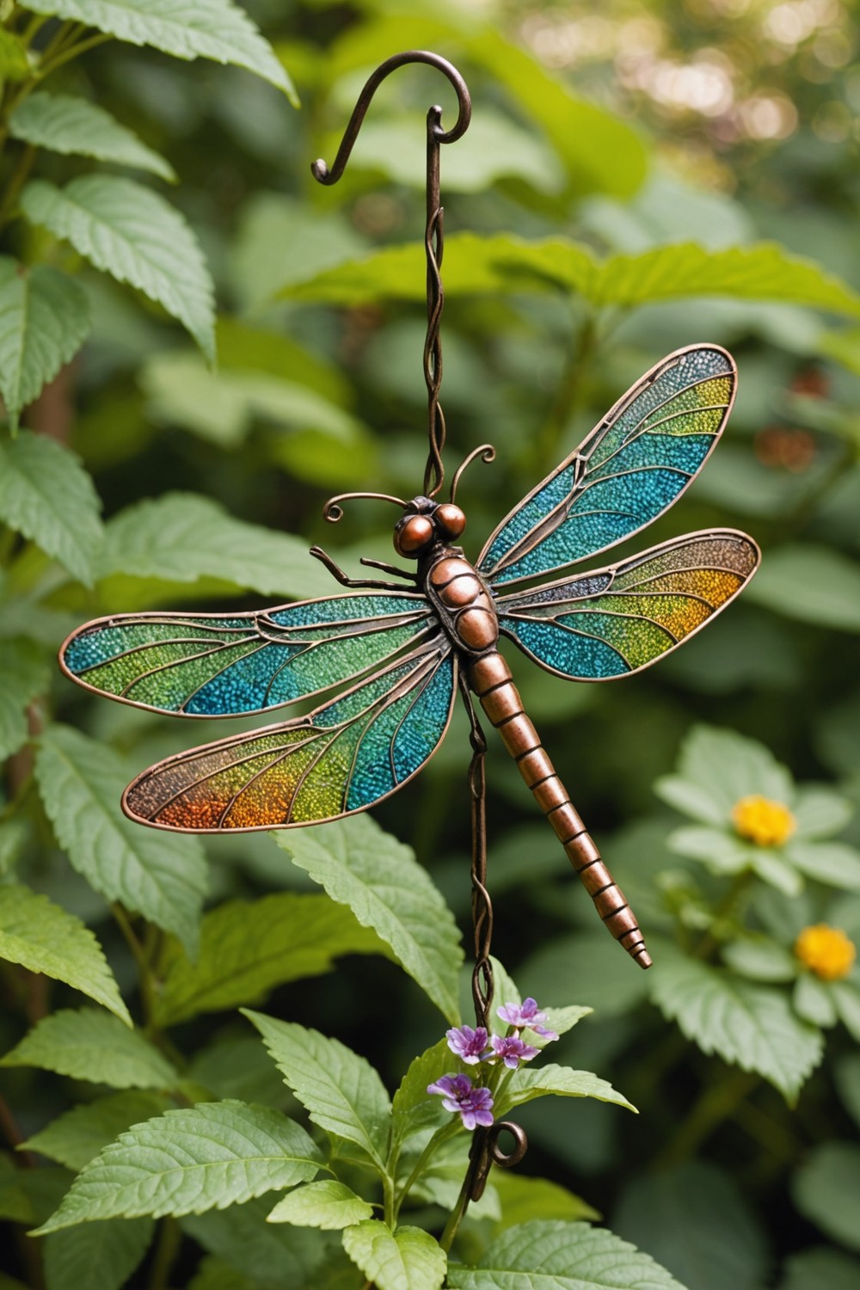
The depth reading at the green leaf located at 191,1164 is 48.2 cm.
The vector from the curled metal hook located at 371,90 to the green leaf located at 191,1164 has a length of 32.1 cm.
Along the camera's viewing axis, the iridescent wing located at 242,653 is 50.2 cm out.
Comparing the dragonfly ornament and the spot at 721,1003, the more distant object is the spot at 721,1003.
